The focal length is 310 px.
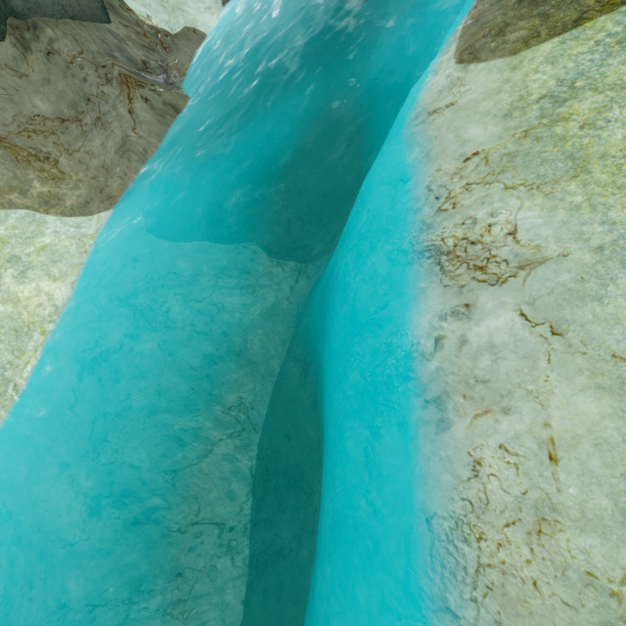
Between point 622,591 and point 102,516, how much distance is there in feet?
41.2

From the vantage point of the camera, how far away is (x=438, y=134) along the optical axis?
5984 millimetres

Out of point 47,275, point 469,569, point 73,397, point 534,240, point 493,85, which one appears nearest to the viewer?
point 469,569

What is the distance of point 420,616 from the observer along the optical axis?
3.76 m

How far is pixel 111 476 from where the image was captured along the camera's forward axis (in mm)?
10258

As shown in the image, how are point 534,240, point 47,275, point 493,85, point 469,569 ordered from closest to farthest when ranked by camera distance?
point 469,569 → point 534,240 → point 493,85 → point 47,275

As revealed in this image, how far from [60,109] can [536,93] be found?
1748cm

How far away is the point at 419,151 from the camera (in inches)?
245

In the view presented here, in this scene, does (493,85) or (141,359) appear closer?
(493,85)

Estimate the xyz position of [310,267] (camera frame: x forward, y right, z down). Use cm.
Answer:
(1312, -10, -191)

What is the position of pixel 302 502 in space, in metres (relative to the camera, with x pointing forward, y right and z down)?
(11.16, -0.37, 6.75)

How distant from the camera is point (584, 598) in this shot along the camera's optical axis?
284cm

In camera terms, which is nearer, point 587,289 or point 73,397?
point 587,289

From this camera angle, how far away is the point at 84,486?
10.2 metres

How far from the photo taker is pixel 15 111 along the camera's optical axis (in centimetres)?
1322

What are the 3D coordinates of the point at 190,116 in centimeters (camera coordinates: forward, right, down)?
(1365, -535, -855)

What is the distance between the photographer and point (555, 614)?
292 cm

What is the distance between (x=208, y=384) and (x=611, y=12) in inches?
522

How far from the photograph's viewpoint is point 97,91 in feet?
42.9

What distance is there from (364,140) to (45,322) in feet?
47.5

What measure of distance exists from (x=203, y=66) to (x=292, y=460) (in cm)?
1870

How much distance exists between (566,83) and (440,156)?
1946 millimetres

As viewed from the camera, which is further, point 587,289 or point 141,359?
point 141,359
